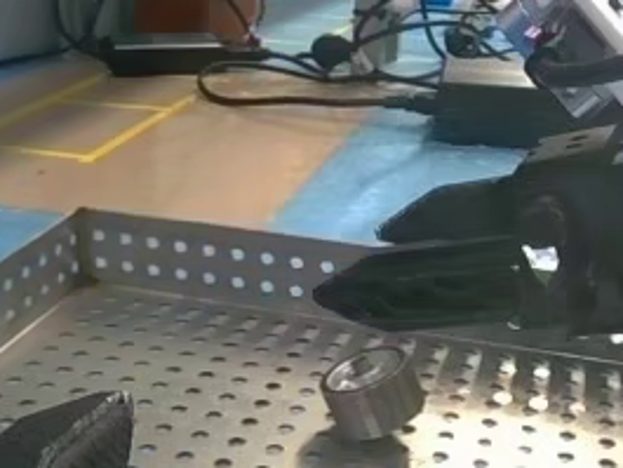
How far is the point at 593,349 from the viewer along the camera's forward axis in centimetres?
40.0

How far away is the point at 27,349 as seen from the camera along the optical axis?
393 mm

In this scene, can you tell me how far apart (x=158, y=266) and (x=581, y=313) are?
8.77 inches

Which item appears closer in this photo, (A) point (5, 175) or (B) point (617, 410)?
(B) point (617, 410)

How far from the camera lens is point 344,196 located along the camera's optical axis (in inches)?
23.72

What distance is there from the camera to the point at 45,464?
80 mm

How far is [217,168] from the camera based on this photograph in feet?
2.117

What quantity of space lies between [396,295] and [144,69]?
0.623 metres

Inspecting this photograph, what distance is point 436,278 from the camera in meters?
0.337

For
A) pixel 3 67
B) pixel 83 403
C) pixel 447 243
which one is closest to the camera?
pixel 83 403

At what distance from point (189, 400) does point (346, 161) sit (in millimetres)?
347

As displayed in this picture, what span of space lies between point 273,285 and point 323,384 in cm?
10.4

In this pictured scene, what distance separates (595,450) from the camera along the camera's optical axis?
1.104 ft

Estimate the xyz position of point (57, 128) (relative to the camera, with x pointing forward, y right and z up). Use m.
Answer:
(0.726, -0.198, 0.081)

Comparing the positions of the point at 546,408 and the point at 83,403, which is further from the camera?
the point at 546,408

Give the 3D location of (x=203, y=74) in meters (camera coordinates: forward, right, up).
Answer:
(0.898, -0.104, 0.150)

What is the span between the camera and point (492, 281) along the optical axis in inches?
12.82

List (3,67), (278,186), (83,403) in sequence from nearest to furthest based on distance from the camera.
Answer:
(83,403) < (278,186) < (3,67)

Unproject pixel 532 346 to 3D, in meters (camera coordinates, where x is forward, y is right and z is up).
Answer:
(0.406, 0.097, -0.050)

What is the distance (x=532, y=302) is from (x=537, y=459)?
6.1 centimetres

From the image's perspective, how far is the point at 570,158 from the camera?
29.8 centimetres

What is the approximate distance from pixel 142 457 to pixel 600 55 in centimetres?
20.0
